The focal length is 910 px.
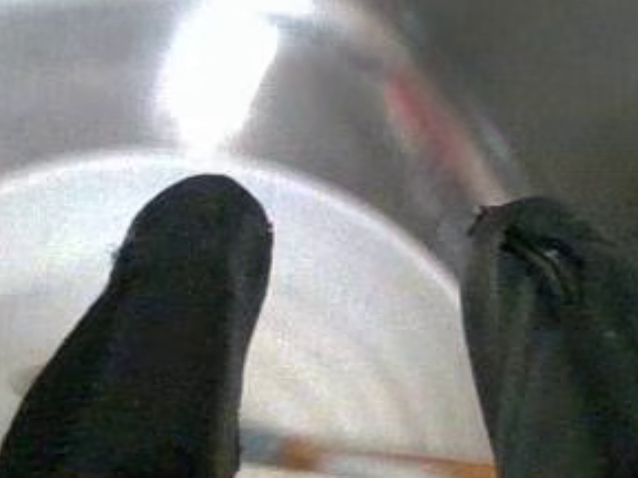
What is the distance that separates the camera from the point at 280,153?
1.053 feet

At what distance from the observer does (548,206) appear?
0.313 ft

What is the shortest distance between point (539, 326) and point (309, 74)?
265 mm

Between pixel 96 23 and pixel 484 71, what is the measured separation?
0.462 ft

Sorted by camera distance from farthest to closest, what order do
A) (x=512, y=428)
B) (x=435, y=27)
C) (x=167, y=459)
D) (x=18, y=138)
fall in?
(x=435, y=27) → (x=18, y=138) → (x=512, y=428) → (x=167, y=459)

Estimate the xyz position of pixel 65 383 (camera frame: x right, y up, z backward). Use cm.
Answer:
(-1.9, -1.1, -6.9)

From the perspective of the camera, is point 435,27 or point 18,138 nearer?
point 18,138

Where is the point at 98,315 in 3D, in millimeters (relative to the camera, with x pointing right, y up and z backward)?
(-19, -6, -76)

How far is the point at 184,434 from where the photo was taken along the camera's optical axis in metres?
0.066

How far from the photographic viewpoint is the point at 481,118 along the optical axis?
13.09 inches

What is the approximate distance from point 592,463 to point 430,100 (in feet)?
0.907

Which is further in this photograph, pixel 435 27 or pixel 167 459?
pixel 435 27

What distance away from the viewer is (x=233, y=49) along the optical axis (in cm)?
33.0

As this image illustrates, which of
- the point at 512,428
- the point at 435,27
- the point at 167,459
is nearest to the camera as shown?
the point at 167,459

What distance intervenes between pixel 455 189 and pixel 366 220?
0.168 ft

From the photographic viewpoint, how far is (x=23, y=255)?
26.7cm

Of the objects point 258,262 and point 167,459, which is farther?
point 258,262

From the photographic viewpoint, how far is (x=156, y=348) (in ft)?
0.232

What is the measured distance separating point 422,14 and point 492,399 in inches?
10.34

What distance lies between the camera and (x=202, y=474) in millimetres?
65

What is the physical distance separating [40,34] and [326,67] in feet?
0.347

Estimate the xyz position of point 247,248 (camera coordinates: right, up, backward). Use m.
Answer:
(-0.007, -0.001, -0.090)

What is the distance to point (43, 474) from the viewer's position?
0.208 feet
